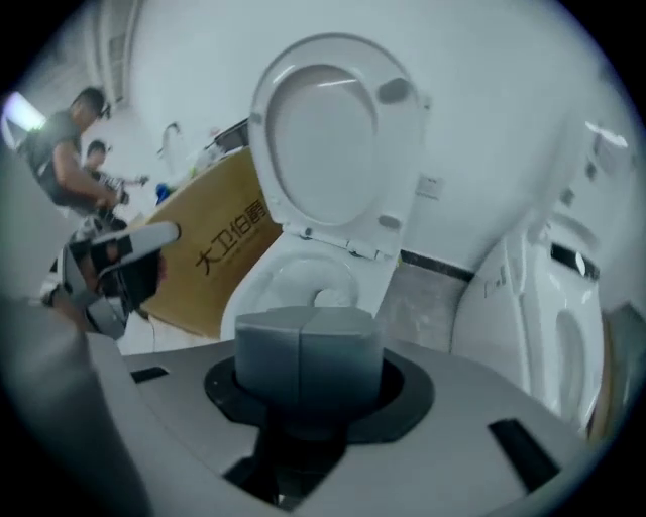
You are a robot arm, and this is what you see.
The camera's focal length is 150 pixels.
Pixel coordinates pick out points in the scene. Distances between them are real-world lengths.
* **spatial distance the spot at pixel (225, 221) to the spot at pixel (343, 200):** 43.2 centimetres
* **farther from viewpoint the spot at pixel (354, 138) vs the spot at pixel (333, 262):** The spot at pixel (333, 262)
* **bowl pixel:** (272, 279)
